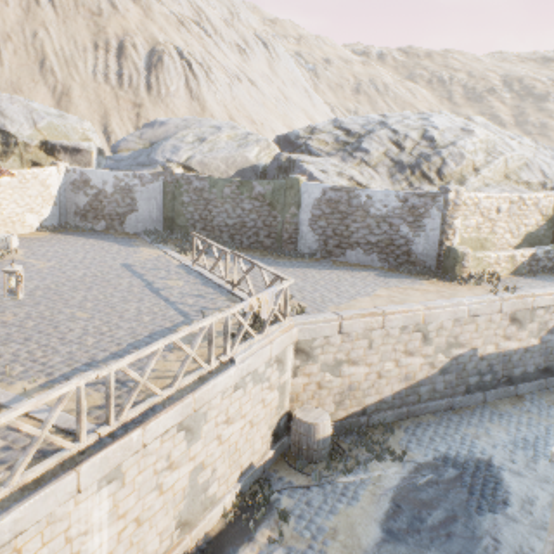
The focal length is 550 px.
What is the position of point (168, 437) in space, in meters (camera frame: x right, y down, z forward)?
(-1.95, 2.82, 9.74)

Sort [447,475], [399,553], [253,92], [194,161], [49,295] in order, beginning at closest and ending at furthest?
[399,553] < [447,475] < [49,295] < [194,161] < [253,92]

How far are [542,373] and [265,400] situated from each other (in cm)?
1123

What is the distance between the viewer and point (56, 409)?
7320 mm

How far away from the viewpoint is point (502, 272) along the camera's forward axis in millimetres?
21427

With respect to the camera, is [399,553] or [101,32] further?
[101,32]

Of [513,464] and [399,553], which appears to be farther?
[513,464]

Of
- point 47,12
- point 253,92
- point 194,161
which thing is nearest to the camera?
point 194,161

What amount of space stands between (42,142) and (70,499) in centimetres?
2411

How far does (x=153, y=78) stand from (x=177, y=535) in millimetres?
49067

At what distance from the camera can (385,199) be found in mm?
21305

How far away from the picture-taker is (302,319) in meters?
14.4

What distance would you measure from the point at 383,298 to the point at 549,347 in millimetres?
6530

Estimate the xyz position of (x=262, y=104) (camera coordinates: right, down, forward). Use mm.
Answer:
(-1967, -20091, 63891)

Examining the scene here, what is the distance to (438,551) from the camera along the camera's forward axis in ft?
37.9

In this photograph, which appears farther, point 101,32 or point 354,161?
point 101,32

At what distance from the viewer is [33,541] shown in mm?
7148

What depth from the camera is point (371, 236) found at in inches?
858

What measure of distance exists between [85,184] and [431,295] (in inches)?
682

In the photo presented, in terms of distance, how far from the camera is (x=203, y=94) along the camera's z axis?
54.2 meters

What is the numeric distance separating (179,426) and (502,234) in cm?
1662

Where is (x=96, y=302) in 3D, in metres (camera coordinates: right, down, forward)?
(-5.15, 0.69, 15.23)

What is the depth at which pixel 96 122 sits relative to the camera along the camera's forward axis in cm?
4647
